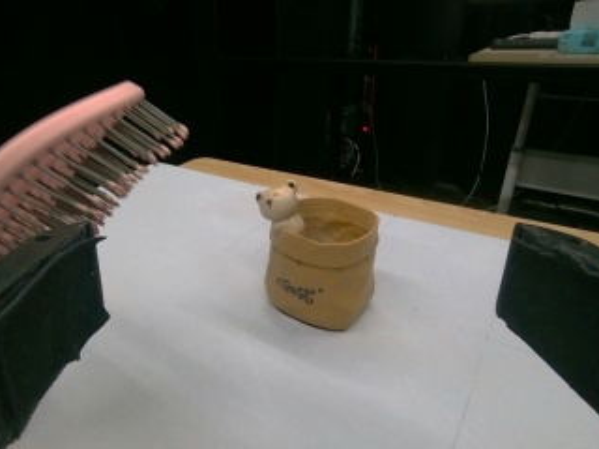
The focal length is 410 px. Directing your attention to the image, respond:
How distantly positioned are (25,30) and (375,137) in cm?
155.0

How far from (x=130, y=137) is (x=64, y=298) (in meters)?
0.064

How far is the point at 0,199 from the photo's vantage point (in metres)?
0.097

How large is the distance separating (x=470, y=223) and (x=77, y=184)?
0.441m

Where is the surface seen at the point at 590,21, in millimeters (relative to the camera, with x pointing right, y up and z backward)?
(727, 511, -1083)

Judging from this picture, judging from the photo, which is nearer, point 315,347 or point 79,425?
point 79,425

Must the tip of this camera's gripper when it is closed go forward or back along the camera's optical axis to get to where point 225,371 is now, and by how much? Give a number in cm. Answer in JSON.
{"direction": "forward", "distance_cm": 15.7}

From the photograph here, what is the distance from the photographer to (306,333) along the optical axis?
0.991 ft

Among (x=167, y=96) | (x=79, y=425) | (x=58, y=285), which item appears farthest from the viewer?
(x=167, y=96)

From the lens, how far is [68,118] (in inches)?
3.96

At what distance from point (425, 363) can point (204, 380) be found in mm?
146

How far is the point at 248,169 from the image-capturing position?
64.2cm

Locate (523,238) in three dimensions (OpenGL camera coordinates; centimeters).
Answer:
(4.7, -0.3, -8.9)

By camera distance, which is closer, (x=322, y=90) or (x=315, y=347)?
(x=315, y=347)

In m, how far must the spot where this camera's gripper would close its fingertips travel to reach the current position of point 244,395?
0.177

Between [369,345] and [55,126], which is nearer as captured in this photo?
[55,126]

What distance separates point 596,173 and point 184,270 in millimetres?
1591

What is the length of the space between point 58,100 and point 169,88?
1.332 feet

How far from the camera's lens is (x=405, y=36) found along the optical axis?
1.733 m

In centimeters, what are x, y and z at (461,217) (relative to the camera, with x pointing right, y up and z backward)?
(18.7, 0.8, -48.9)

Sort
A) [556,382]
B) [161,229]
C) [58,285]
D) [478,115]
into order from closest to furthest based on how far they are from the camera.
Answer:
[58,285] → [556,382] → [161,229] → [478,115]

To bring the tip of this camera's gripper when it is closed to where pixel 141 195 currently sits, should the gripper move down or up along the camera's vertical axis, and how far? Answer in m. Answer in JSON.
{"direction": "up", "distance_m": 0.045}

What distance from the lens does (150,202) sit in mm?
507

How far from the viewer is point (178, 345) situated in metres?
0.290

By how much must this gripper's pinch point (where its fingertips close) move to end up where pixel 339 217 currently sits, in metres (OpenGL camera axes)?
(0.032, 0.012, -0.213)

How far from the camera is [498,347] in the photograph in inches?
11.43

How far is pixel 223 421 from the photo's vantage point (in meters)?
0.237
